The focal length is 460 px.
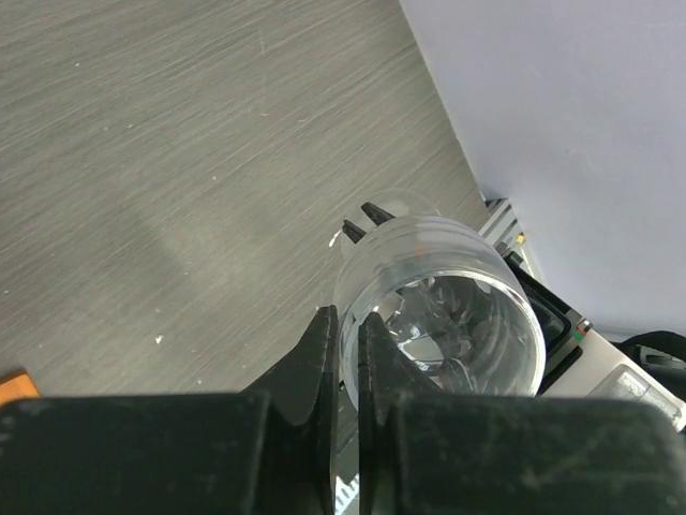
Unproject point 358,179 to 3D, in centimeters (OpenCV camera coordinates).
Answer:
(2.1, -10.1, 60.3)

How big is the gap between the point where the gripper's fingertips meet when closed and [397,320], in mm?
37

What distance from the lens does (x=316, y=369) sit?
3.65 inches

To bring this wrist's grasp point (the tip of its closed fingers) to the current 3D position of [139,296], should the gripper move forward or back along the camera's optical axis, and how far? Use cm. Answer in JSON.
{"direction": "forward", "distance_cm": 29.8}

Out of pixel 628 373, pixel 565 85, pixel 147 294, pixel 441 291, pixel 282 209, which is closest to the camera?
pixel 441 291

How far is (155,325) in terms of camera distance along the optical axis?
456mm

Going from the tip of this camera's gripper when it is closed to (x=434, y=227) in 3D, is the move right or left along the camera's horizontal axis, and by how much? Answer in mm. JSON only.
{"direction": "right", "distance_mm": 32}

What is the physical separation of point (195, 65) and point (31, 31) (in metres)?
0.139

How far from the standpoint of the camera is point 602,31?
0.528m

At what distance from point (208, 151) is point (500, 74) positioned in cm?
42.0

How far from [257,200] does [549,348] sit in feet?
1.236

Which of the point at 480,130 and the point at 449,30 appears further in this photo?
the point at 480,130

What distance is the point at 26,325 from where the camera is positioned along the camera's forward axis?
394 millimetres

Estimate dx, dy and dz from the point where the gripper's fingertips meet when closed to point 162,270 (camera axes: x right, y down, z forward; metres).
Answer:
(-0.178, -0.006, 0.310)

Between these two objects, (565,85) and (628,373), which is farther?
(565,85)

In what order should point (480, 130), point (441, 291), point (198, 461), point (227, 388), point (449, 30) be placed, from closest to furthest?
point (198, 461)
point (441, 291)
point (227, 388)
point (449, 30)
point (480, 130)

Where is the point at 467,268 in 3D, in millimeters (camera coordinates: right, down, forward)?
(39, 3, 142)

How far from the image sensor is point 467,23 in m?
0.626

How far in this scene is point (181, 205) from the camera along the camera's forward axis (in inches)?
18.50

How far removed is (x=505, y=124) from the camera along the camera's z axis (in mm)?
686

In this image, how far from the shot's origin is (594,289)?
30.22 inches

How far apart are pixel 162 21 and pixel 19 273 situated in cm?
26.9

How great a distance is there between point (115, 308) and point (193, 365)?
97 millimetres

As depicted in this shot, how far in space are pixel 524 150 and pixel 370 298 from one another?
2.075 feet

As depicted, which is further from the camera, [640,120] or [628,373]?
[640,120]

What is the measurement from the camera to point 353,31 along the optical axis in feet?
1.954

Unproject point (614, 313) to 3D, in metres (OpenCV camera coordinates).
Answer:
(0.463, 0.096, 0.772)
